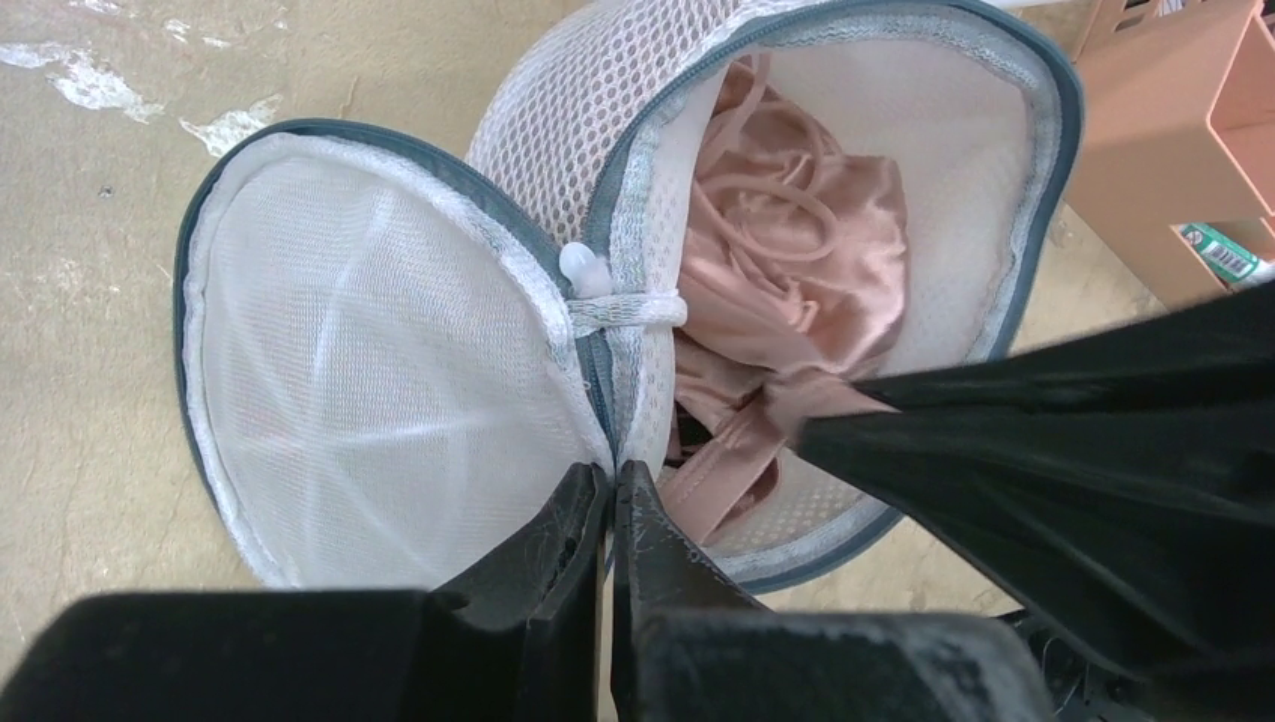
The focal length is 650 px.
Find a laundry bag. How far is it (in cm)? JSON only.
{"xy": [436, 304], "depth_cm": 14.7}
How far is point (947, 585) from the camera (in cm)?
38.5
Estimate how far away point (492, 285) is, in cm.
13.9
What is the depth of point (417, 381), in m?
0.157
